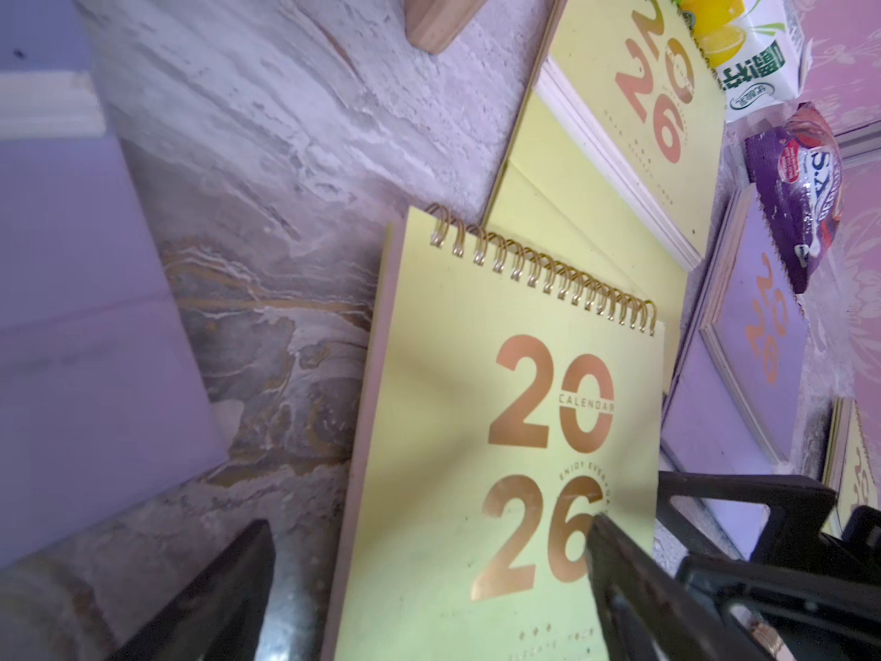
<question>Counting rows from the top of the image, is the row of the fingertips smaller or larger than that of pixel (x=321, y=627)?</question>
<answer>smaller</answer>
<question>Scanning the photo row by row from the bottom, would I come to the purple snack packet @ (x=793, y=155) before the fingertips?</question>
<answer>no</answer>
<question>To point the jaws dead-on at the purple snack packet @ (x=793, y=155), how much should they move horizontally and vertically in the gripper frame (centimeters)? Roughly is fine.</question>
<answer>right: 29 centimeters and up: 7 centimeters</answer>
